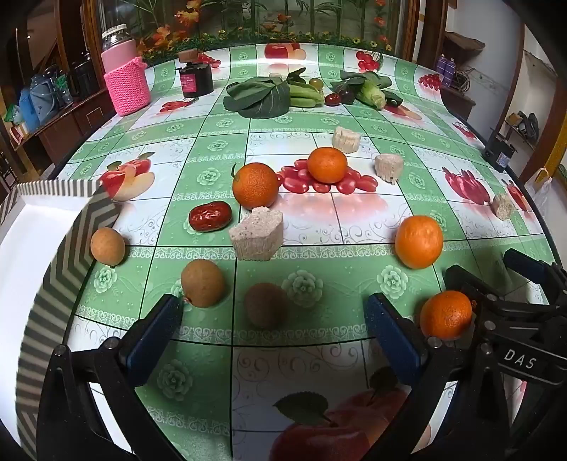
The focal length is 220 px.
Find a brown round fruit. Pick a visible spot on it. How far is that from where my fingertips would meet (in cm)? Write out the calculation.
Where the fingertips would meet: at (272, 289), depth ≈ 13.1 cm
Brown round fruit: at (266, 305), depth ≈ 9.7 cm
Ahead = object depth − fingertip depth = 9.7 − 13.1 = -3.4 cm
Right of the fingertips ≈ -0.3 cm
Down from the fingertips ≈ -0.1 cm
Distance = √(ahead² + right² + down²) = √((-3.4)² + (-0.3)² + (-0.1)²) = 3.4 cm
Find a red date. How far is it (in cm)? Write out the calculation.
Position in the image: (210, 221)
Edges: (206, 203), (214, 231)
Size in the image = √((214 − 206)² + (231 − 203)²) = 29 px
Actual size ≈ 1.8 cm
Depth = focal length × actual size / size in the image = 220 × 1.8 / 29 = 13.7 cm
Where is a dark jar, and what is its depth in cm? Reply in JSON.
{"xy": [197, 80], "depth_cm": 28.6}
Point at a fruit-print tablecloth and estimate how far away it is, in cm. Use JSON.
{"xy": [319, 227], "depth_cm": 14.4}
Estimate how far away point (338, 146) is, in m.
0.194
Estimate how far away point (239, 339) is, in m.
0.102
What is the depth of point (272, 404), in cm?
8.1
